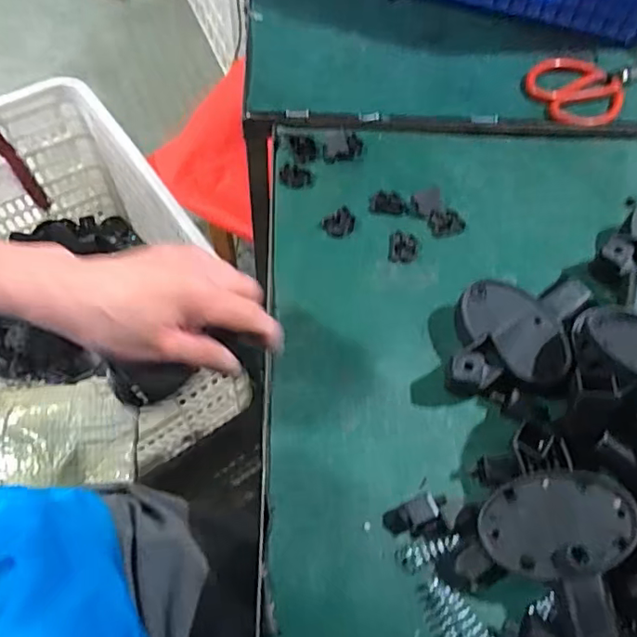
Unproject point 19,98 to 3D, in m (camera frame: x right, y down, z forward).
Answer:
(-0.521, -0.382, 0.969)

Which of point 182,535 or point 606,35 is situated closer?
point 182,535

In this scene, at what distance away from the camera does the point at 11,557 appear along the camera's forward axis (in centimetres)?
34.2

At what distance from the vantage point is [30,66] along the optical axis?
1.68m

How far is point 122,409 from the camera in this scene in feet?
1.95

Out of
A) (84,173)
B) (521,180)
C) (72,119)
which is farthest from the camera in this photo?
(84,173)

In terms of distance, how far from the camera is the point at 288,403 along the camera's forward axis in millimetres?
437

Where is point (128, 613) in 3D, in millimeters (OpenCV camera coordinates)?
(-132, 205, 388)

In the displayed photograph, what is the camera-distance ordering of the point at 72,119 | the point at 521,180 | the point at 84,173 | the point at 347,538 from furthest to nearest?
the point at 84,173 → the point at 72,119 → the point at 521,180 → the point at 347,538

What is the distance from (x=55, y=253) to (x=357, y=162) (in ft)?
1.03

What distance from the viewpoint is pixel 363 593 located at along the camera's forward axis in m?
0.38

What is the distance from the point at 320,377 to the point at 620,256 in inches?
10.58

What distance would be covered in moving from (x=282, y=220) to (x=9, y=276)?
0.847ft

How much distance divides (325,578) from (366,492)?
6.5 cm

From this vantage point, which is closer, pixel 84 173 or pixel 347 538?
pixel 347 538

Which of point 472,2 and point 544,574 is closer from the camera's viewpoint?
point 544,574

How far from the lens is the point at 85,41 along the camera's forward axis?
1756 millimetres

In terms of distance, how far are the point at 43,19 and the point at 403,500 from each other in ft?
6.48

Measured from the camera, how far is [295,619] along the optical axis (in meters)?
0.37

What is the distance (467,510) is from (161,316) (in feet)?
0.83

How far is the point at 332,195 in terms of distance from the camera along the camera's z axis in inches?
20.73

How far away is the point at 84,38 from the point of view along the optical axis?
1757 mm

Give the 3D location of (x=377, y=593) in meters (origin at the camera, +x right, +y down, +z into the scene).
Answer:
(0.040, 0.188, 0.380)
